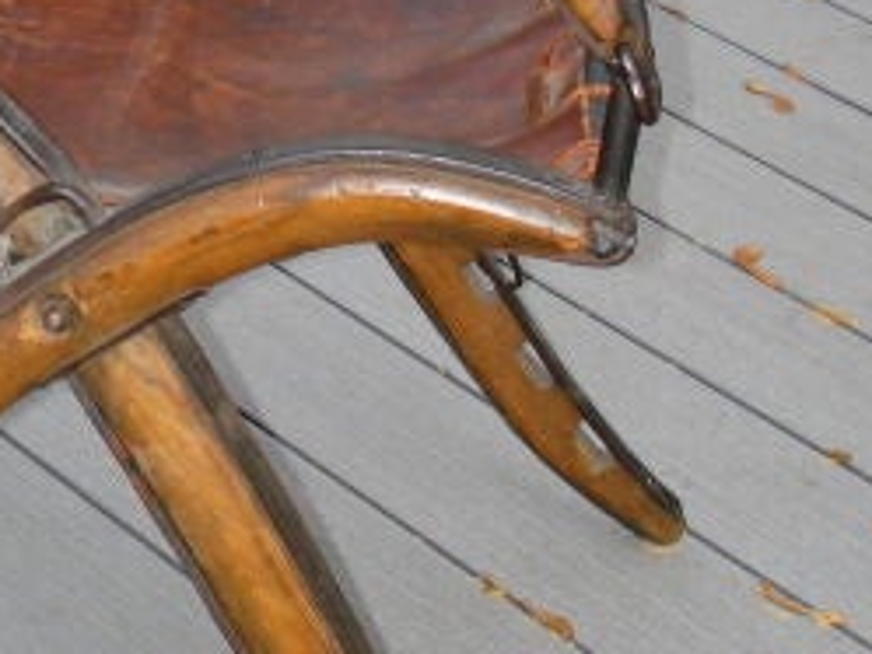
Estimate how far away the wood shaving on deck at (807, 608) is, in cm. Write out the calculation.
Endpoints: (756, 587), (845, 628)
Real size ≈ 6.1 cm
Apparent size = sqrt((845 - 756)^2 + (628 - 587)^2) = 98 px
Focal length ≈ 3280 px
Depth = focal length * real size / apparent size = 3280 * 6.1 / 98 = 204.2 cm
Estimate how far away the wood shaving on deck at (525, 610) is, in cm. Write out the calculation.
Endpoints: (477, 576), (578, 638)
Real size ≈ 7.2 cm
Apparent size = sqrt((578 - 477)^2 + (638 - 576)^2) = 119 px
Depth = focal length * real size / apparent size = 3280 * 7.2 / 119 = 198.5 cm
